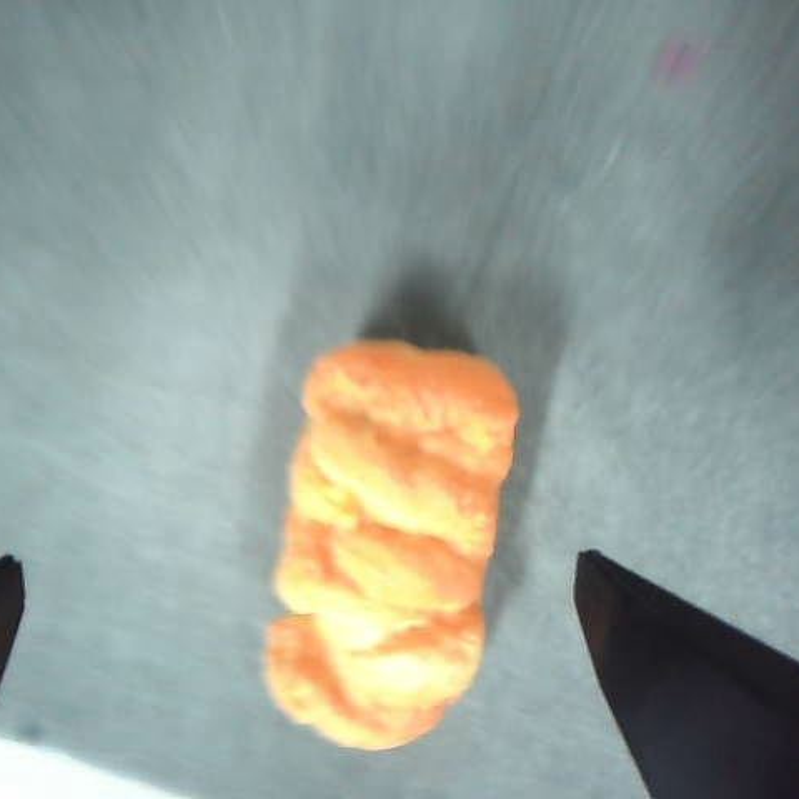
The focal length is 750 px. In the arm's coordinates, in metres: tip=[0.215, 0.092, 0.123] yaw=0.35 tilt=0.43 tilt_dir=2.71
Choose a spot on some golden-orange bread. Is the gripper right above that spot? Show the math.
Golden-orange bread: at (393, 543)
Where the gripper would land: (380, 499)
Gap right in the image: about 0.003 m
Gap up in the image: about -0.011 m
Image right, in the arm's axes = (cos(yaw), sin(yaw)) = (cos(0.35), sin(0.35)) = (0.939, 0.343)
Image up, in the arm's axes = (-sin(yaw), cos(yaw)) = (-0.343, 0.939)
Move = gap right * image right + gap up * image up = 0.003 * (0.939, 0.343) + (-0.011) * (-0.343, 0.939) = (0.007, -0.009) m
New position = tip + move = (0.215, 0.092) + (0.007, -0.009) = (0.222, 0.083) m
Distance to move = sqrt(0.007^2 + (-0.009)^2) = 0.011 m
Lined up (within 0.02 m)? 0.011 < 0.02, so yes
